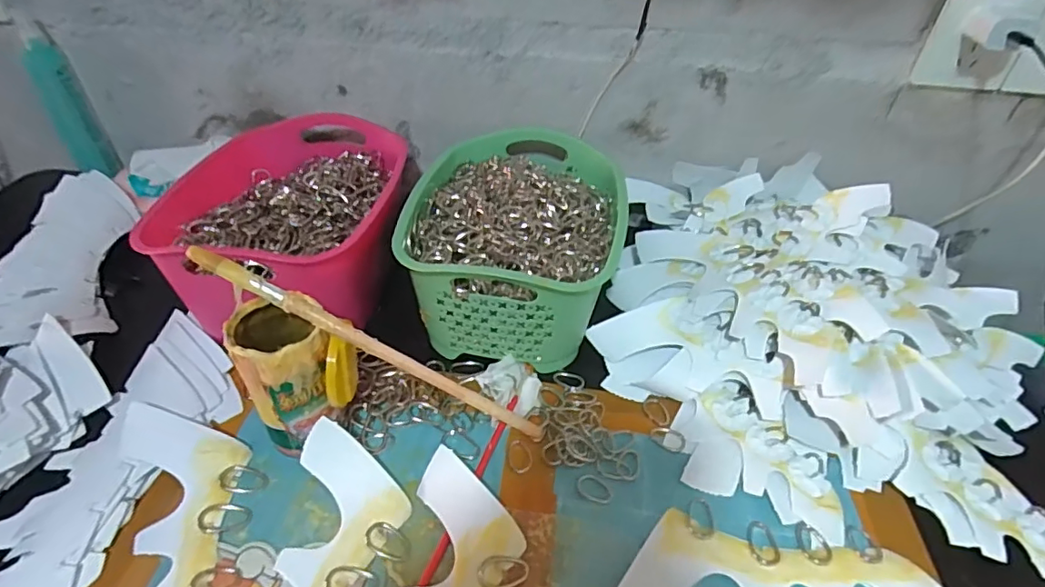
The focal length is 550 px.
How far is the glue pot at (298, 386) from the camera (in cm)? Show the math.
Endpoints: (233, 311), (337, 416)
Physical size ≈ 11.3 cm
Size in the image = √((337 − 233)² + (416 − 311)²) = 148 px
Depth = focal length × physical size ÷ size in the image = 550 × 11.3 ÷ 148 = 42.0 cm
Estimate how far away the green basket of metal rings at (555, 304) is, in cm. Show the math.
Endpoints: (541, 127), (541, 373)
Physical size ≈ 25.3 cm
Size in the image = 373 − 127 = 246 px
Depth = focal length × physical size ÷ size in the image = 550 × 25.3 ÷ 246 = 56.6 cm
